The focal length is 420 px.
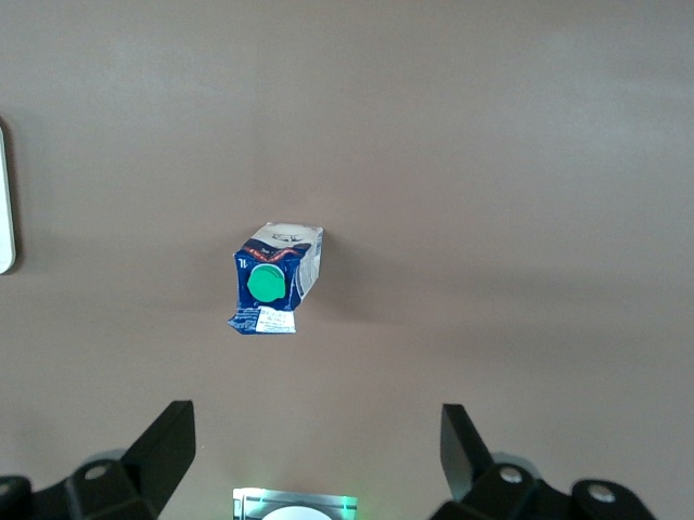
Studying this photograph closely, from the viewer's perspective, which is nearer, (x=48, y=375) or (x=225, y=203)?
(x=225, y=203)

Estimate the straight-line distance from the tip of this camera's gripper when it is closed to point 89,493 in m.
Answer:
0.083

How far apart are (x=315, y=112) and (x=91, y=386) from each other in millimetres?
515

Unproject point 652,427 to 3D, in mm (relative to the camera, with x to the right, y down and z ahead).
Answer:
(454, 249, 624)

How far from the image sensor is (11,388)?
62.2 centimetres

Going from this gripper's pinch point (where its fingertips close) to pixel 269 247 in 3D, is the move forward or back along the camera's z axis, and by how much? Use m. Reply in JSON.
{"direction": "forward", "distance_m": 0.270}

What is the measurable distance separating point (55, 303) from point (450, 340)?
1.845ft

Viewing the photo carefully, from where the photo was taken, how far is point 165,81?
1.704 feet

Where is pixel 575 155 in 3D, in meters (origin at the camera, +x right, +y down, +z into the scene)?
(0.289, -0.136, 0.534)

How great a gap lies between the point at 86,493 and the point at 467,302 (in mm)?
534

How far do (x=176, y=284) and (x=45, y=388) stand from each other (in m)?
0.270

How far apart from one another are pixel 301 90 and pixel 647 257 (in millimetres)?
510

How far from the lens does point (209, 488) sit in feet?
2.166

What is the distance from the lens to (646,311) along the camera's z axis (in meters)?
0.581

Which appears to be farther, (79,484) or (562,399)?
(562,399)

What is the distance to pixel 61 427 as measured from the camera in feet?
2.092

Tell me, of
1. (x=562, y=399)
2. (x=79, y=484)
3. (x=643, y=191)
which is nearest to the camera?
(x=79, y=484)

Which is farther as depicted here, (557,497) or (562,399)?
(562,399)

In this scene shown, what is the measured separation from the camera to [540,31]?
0.501 metres

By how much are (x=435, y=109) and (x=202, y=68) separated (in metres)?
0.294

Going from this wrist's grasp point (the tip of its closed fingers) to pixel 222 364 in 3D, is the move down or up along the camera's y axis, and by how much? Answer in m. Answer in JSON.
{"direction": "down", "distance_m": 0.090}

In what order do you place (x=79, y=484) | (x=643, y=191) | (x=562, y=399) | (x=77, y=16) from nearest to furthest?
(x=79, y=484)
(x=77, y=16)
(x=643, y=191)
(x=562, y=399)

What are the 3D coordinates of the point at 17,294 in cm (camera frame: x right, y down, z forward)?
(-46.9, 4.6, 58.7)

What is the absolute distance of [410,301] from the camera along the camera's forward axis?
22.93 inches

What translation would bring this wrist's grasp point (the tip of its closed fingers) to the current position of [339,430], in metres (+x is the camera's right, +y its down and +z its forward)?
(-0.004, 0.196, 0.469)

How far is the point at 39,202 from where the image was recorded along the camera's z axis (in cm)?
55.6

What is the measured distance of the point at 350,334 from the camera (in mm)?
595
